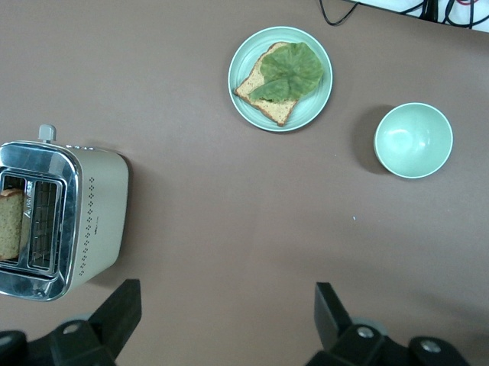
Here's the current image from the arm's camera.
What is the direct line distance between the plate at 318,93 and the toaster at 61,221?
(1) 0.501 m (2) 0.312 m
(1)
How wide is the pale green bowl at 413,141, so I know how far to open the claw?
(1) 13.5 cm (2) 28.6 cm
(1)
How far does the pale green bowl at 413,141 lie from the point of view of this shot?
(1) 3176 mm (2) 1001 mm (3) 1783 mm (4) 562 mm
(4)
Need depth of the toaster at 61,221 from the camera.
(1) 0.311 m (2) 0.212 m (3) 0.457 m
(3)
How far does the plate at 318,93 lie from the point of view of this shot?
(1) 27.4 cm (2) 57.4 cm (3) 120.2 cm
(2)
